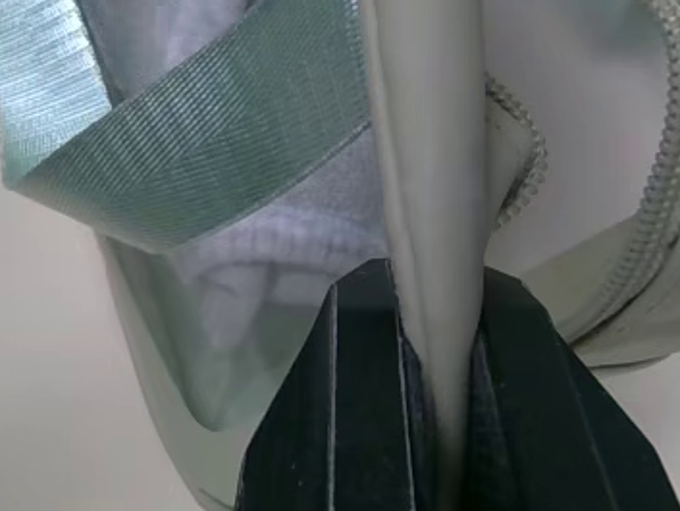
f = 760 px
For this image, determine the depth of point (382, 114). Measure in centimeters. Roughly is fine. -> 7 cm or so.
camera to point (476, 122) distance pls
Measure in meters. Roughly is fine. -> Around 0.07 m.
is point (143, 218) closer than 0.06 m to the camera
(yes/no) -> No
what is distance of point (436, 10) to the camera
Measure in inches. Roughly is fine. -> It's 3 in away.
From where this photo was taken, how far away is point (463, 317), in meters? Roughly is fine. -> Roughly 0.07 m.
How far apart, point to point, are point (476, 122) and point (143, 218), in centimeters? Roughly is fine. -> 7 cm or so.
